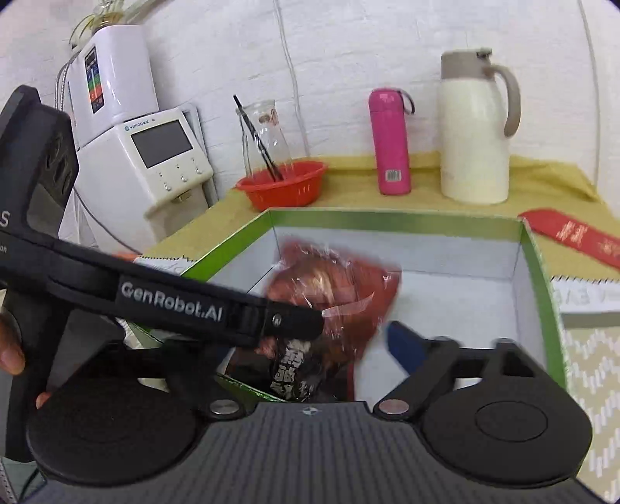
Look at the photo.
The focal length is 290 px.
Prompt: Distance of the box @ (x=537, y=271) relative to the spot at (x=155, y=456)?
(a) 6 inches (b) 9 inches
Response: (b)

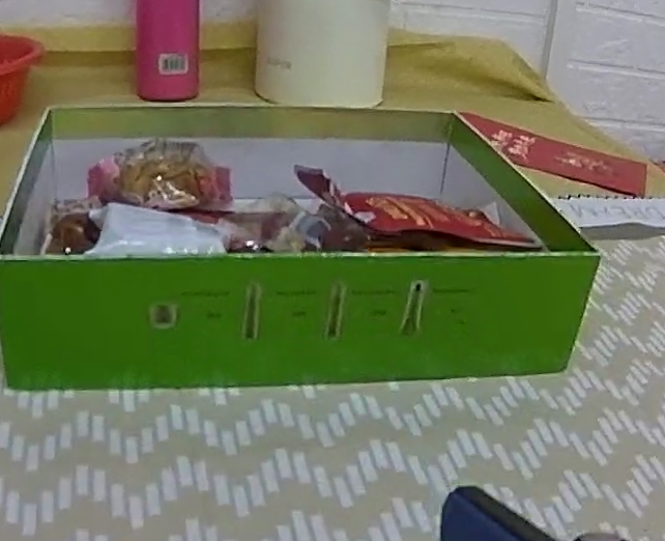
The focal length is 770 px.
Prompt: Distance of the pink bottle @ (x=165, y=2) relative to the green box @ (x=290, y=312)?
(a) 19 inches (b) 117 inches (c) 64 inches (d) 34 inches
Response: (a)

